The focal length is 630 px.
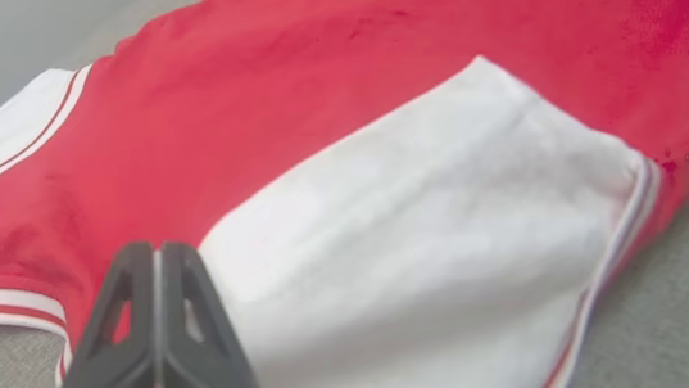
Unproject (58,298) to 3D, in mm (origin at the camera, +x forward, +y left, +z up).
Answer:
(208, 101, -37)

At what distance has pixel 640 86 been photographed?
0.853ft

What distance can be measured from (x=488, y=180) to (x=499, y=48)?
15.1cm

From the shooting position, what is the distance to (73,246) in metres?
0.215

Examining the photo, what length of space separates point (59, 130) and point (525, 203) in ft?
0.778

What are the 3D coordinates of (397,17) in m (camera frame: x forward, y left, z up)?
(0.302, -0.022, 0.080)

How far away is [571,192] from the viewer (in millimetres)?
152

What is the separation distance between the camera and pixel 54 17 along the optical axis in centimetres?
64.4

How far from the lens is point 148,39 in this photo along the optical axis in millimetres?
324

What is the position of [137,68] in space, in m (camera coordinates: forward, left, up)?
(0.315, 0.105, 0.066)

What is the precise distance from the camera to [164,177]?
25.5 centimetres

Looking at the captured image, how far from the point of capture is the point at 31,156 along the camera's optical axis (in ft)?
0.926

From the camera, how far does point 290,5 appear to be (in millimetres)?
335

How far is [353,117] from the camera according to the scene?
263 millimetres
